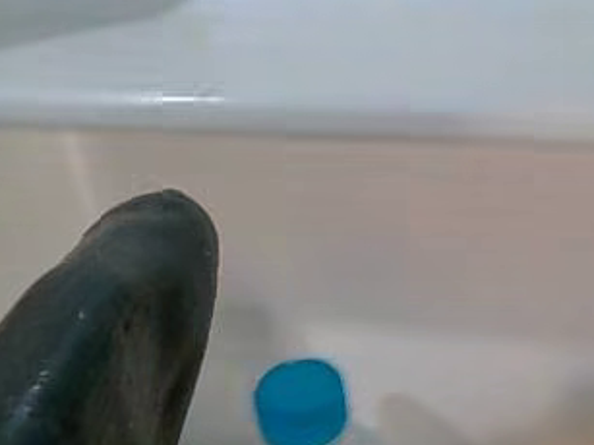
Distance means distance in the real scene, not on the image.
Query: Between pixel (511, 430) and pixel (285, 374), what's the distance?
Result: around 9.2cm
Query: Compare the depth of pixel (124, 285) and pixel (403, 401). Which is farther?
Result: pixel (403, 401)
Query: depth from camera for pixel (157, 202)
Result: around 9.8cm
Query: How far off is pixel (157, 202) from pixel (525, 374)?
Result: around 18.8cm
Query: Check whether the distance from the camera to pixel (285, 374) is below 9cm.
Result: no
